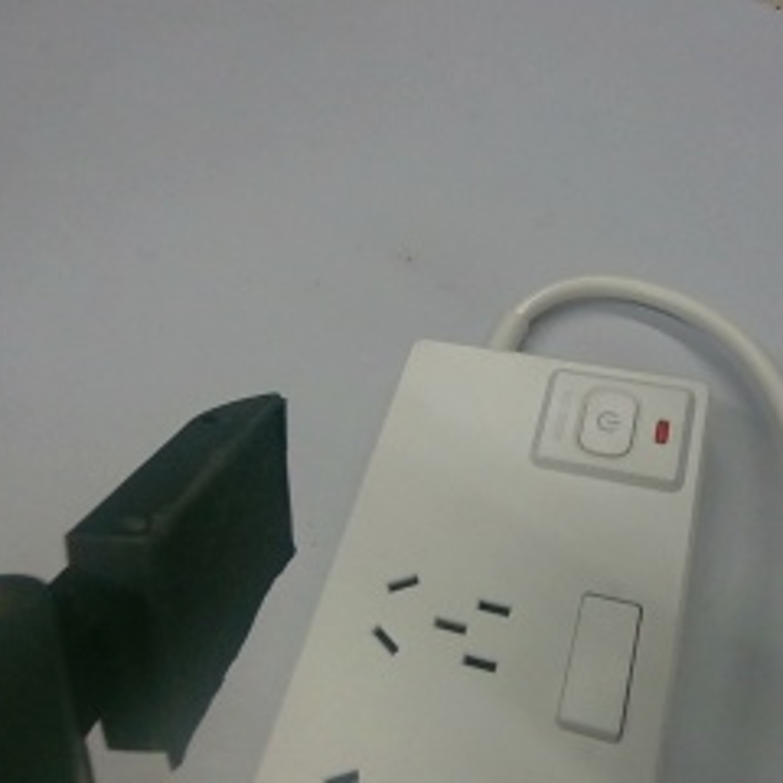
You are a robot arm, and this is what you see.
### I want a half-size crop that includes the power button at (x=605, y=429). Which half do I discard, left or right? Format: JSON
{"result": "left"}

### Right or left: which direction should I push the power button at (x=605, y=429) to close its gap with the photo's centre line? Format: JSON
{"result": "left"}

